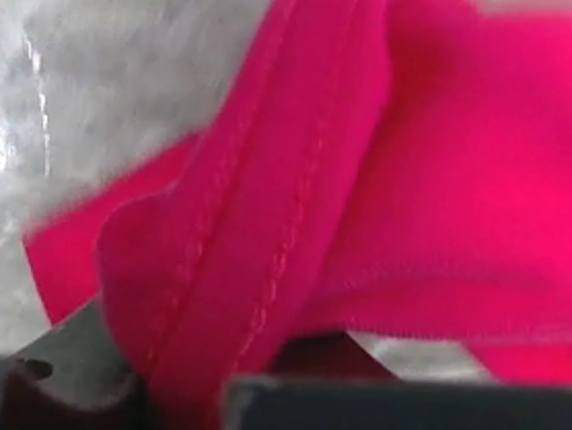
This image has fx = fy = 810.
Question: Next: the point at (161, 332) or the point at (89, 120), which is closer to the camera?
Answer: the point at (161, 332)

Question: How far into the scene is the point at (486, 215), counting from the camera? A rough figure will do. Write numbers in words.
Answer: nineteen centimetres

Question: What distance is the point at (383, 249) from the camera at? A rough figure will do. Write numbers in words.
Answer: eighteen centimetres

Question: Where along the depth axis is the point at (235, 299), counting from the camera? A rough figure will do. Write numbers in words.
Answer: ten centimetres

